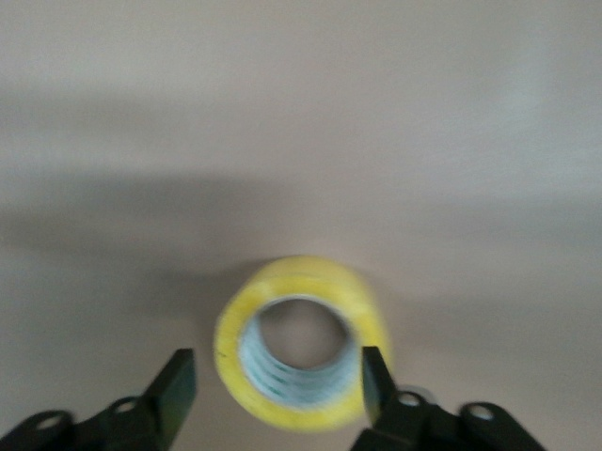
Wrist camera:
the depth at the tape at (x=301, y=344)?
28.3 cm.
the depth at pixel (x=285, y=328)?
28.3 cm.
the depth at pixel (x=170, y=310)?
29.7 cm.
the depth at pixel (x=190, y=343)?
30.0 cm.
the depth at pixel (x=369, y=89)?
26.3 cm.
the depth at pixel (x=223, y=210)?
28.0 cm.
